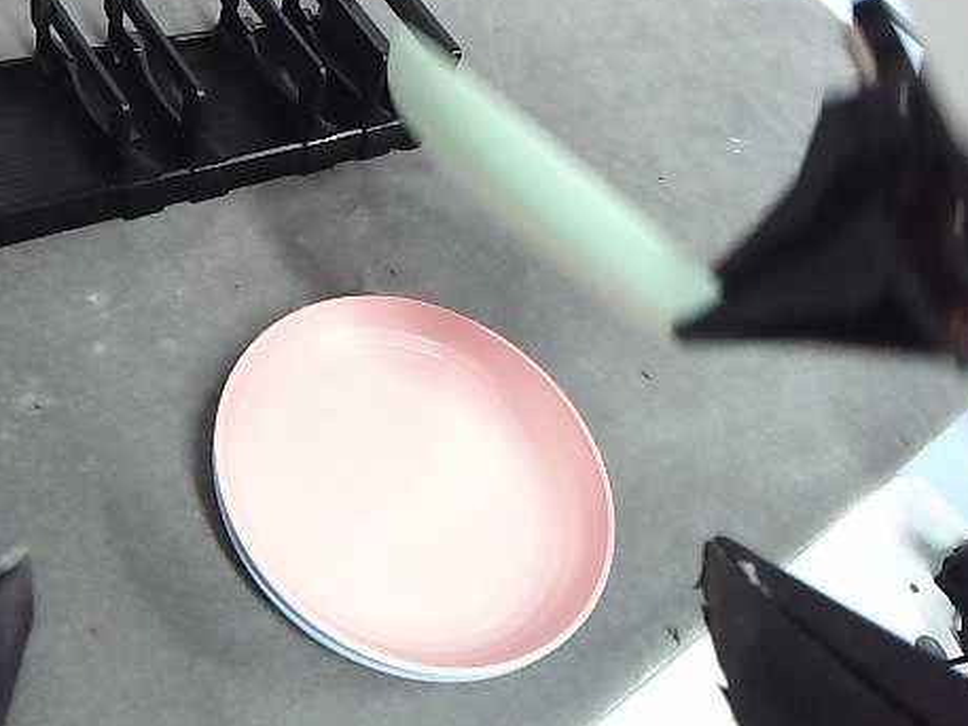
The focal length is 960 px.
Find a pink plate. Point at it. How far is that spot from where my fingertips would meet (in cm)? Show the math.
Where the fingertips would meet: pixel (377, 573), depth ≈ 12.3 cm
Pink plate: pixel (411, 479), depth ≈ 48.7 cm
Forward = object depth - fingertip depth = 48.7 - 12.3 = 36.4 cm
Right of the fingertips ≈ 2.0 cm
Down from the fingertips ≈ 4.0 cm
Total distance = √(forward² + right² + down²) = √(36.4² + 2.0² + 4.0²) = 36.7 cm
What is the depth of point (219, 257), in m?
0.534
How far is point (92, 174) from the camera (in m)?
0.529
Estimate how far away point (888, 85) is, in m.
0.292
